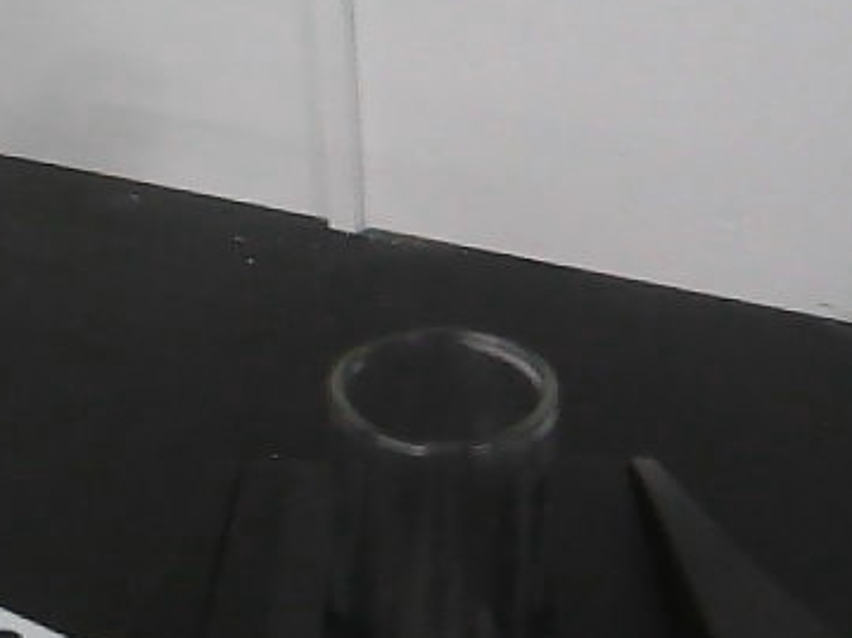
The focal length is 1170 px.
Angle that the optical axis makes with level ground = 31 deg
